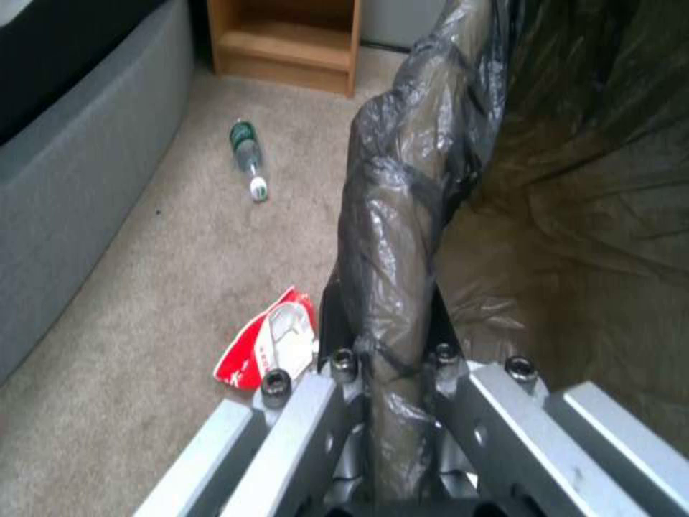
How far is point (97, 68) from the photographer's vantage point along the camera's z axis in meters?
0.53

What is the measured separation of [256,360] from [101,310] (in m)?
0.28

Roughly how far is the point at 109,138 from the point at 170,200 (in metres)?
0.20

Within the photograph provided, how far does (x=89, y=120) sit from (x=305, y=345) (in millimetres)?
397

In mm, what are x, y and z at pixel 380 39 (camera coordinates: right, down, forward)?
(140, -612, 1292)

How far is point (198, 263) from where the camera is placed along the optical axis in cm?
65.0

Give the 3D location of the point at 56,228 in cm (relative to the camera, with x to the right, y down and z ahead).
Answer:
(-38.5, -3.3, 47.4)

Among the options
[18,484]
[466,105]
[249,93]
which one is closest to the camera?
[466,105]

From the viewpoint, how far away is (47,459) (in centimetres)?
43.8

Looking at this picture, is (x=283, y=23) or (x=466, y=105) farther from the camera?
(x=283, y=23)

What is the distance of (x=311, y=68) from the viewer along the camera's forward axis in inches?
41.47

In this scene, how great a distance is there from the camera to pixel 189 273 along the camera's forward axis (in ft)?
2.08

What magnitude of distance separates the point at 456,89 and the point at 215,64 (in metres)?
1.09

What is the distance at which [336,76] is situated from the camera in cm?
106.2

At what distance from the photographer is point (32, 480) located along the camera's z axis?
0.42 meters

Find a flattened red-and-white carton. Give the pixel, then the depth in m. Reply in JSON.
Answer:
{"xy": [268, 345], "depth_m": 0.502}

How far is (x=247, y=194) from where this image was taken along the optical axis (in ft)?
2.56

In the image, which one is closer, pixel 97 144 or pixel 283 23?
pixel 97 144
